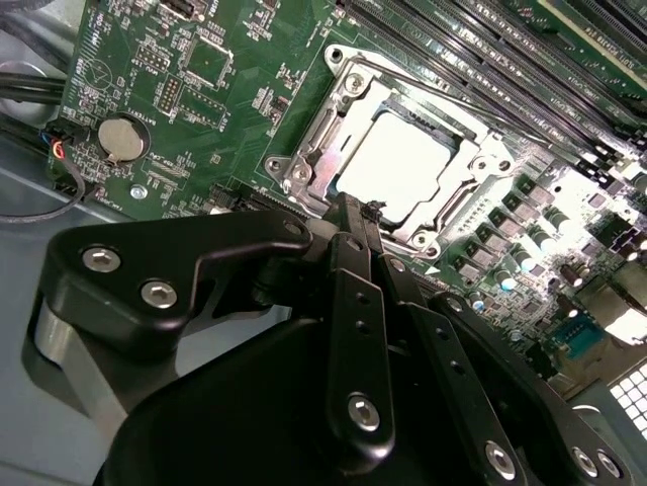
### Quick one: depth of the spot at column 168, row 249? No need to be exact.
Roughly 3 in.

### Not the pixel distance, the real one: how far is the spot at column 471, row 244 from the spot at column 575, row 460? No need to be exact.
6 in or so.

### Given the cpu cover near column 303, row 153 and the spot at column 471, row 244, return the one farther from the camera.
It would be the spot at column 471, row 244.

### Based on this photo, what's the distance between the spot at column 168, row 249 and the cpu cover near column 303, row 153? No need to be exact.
Somewhere around 4 in.

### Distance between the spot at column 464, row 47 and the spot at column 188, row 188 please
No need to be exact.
About 6 in.

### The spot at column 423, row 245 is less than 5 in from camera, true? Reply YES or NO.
NO.

